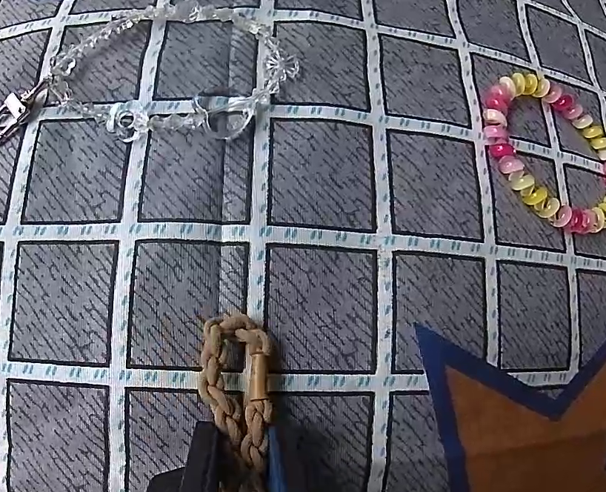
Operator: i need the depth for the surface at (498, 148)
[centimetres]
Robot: 15.4 centimetres
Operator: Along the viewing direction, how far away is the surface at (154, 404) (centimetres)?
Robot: 11.9 centimetres
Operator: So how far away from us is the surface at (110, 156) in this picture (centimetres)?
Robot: 13.6 centimetres
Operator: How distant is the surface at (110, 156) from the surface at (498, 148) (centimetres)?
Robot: 13.3 centimetres
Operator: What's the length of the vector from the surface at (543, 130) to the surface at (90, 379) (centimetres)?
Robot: 19.0 centimetres
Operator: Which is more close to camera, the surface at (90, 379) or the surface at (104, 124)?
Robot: The surface at (90, 379)
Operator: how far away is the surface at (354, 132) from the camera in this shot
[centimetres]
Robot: 15.0 centimetres
